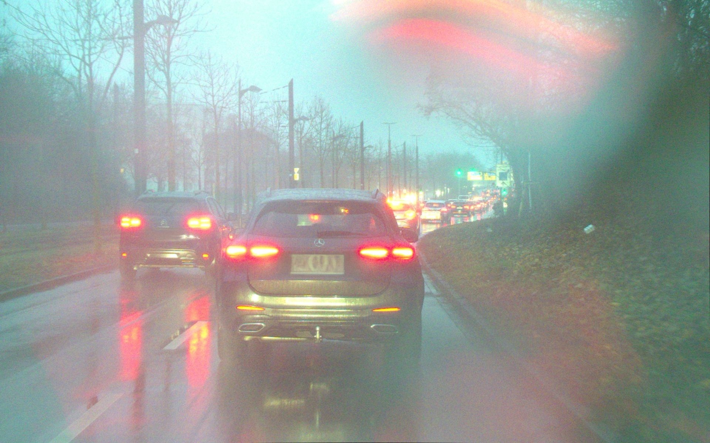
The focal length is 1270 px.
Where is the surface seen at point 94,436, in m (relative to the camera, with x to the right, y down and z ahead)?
(-1.67, 1.41, 8.20)

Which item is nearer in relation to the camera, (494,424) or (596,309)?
(494,424)

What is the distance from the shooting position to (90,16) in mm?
30408

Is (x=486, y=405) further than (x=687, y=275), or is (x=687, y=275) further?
(x=687, y=275)

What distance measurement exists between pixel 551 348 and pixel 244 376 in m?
2.96

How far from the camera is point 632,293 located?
47.7ft

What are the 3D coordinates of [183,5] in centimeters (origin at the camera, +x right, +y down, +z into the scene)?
(-537, -669, 4019)

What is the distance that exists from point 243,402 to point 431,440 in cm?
157

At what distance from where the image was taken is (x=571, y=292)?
52.5ft

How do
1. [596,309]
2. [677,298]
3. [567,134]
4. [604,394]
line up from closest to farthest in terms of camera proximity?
1. [604,394]
2. [677,298]
3. [596,309]
4. [567,134]

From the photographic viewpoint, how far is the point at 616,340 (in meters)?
11.3

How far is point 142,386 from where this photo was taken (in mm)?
10301

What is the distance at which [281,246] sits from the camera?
10.5 metres

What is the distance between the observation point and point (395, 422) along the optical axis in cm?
1039

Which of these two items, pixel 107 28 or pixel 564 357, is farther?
pixel 107 28

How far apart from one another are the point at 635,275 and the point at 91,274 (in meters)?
10.9

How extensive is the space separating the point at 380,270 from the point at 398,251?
22 cm

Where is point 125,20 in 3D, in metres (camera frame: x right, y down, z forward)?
(-5.40, -4.64, 30.10)

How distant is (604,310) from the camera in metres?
13.6

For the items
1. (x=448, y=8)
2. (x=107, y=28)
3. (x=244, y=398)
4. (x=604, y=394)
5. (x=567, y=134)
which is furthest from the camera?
(x=448, y=8)

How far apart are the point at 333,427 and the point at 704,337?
10.2 ft

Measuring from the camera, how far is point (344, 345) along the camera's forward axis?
10491 millimetres

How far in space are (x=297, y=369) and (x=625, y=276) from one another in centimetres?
671
